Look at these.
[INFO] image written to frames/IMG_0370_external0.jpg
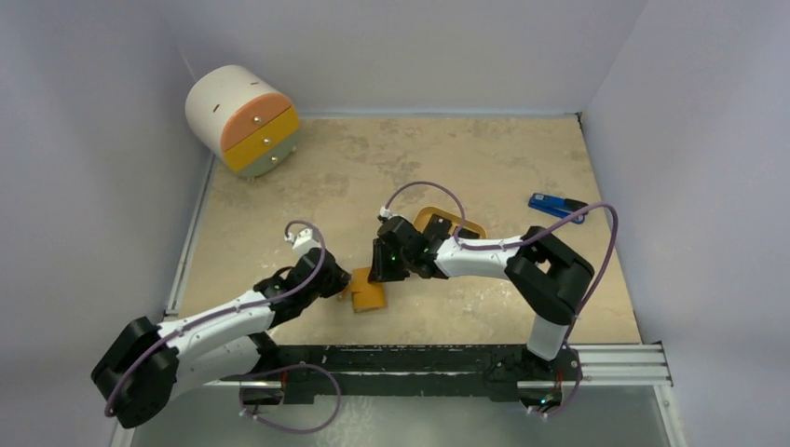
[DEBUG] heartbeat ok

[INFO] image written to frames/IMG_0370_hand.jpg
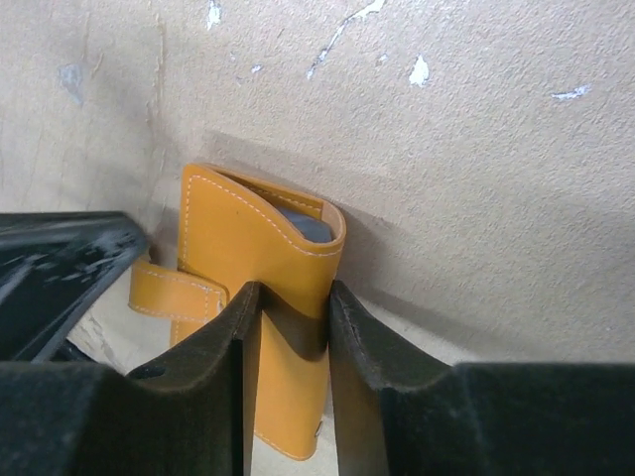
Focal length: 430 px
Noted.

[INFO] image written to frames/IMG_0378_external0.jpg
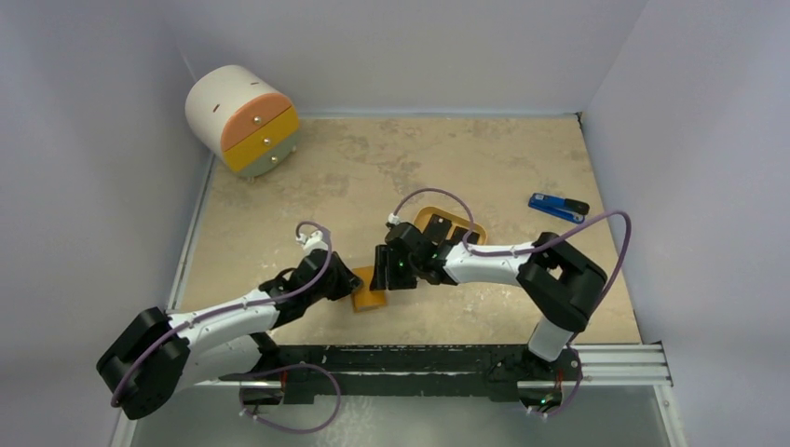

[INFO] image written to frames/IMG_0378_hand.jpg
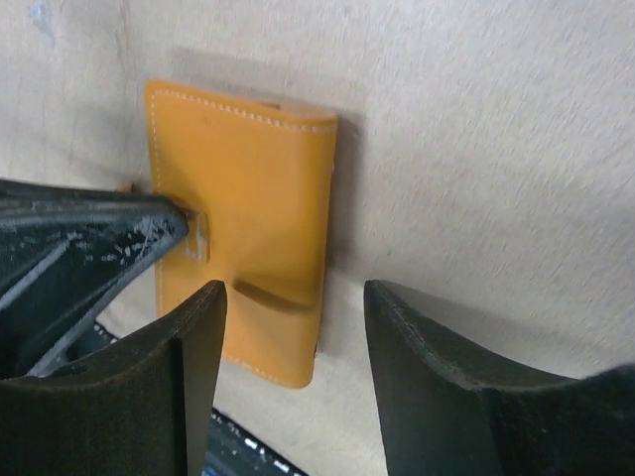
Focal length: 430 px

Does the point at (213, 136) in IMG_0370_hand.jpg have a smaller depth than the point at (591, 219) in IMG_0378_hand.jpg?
no

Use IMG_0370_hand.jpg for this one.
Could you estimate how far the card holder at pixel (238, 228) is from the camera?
approximately 0.142 metres

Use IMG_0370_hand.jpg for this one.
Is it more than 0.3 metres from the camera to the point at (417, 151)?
no

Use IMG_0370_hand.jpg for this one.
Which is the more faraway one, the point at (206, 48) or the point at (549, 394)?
the point at (206, 48)

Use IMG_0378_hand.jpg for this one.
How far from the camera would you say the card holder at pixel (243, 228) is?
approximately 0.141 metres

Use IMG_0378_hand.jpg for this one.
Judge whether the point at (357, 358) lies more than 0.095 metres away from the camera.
yes

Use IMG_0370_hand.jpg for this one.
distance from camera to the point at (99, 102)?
approximately 0.180 metres

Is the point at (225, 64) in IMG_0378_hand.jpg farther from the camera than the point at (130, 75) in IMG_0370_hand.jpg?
no

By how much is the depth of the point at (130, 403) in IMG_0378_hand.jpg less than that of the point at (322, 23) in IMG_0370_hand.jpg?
0.061 metres

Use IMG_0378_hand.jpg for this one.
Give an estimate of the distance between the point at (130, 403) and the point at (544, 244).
approximately 0.107 metres

